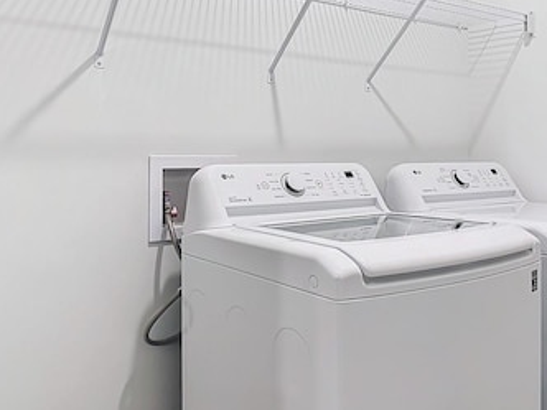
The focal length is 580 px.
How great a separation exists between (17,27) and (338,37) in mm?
1116

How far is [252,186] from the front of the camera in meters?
1.66

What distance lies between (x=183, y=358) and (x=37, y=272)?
45 cm

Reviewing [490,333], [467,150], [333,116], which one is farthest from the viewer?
[467,150]

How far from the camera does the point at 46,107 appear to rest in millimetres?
1512

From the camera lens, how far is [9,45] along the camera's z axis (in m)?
1.45

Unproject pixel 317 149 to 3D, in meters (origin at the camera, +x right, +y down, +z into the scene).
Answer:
(0.16, -0.20, 2.06)

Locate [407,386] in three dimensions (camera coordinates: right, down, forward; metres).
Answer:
(0.27, 0.36, 1.19)

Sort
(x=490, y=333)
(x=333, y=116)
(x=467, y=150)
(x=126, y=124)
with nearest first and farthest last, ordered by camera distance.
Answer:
1. (x=490, y=333)
2. (x=126, y=124)
3. (x=333, y=116)
4. (x=467, y=150)

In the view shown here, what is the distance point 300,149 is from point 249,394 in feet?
3.06

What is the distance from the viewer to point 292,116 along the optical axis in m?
1.99

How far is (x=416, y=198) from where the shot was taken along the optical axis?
77.5 inches

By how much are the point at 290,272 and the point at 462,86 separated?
1.65 m

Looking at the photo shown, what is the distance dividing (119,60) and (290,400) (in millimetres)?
1024

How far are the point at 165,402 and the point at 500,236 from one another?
3.52 ft

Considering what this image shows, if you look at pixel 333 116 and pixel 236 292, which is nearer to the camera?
pixel 236 292

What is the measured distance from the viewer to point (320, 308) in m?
1.12

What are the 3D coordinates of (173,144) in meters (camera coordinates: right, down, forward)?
(-0.30, -0.19, 1.74)

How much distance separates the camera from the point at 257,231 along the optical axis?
1462mm

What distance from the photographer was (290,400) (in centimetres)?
120

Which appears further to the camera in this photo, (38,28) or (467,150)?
(467,150)

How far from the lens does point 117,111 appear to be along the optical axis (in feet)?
5.33

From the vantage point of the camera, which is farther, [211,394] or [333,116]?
[333,116]
